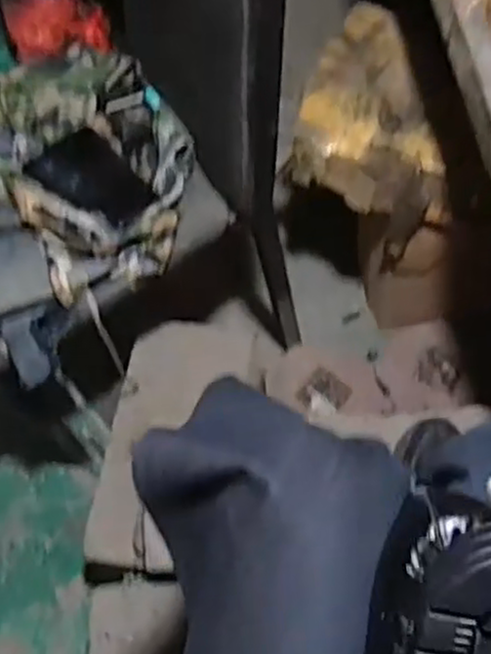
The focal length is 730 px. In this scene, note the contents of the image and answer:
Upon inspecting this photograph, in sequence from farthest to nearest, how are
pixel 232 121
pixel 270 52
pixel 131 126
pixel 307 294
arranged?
pixel 307 294
pixel 131 126
pixel 232 121
pixel 270 52

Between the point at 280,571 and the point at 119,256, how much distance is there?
2.018ft

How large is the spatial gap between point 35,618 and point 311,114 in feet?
2.993

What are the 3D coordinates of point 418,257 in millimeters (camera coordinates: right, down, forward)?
(285, -112, 1197)

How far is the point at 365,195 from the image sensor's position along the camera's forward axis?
106.7 centimetres

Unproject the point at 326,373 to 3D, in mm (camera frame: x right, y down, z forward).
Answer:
(146, 86, 1298)

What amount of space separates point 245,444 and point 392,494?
0.305ft

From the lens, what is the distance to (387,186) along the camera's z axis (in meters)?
1.065

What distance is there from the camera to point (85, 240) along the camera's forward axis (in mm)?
938

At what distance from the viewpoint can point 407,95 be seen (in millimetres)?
1079

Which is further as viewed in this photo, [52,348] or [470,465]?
[52,348]

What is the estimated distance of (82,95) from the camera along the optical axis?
1.056 meters

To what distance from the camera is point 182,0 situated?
2.993ft

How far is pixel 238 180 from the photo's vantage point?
0.968m

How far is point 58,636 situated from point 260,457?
91.2 centimetres

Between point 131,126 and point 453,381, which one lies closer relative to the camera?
point 131,126

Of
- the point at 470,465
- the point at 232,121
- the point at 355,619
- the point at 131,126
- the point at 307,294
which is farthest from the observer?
the point at 307,294

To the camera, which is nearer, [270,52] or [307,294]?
[270,52]

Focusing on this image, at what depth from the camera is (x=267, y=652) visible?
0.395 metres

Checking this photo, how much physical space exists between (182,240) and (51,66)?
0.337 meters

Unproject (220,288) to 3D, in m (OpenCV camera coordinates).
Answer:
(-0.050, -0.075, 1.512)

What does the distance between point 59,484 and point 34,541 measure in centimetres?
10.3

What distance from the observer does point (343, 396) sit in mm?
1286
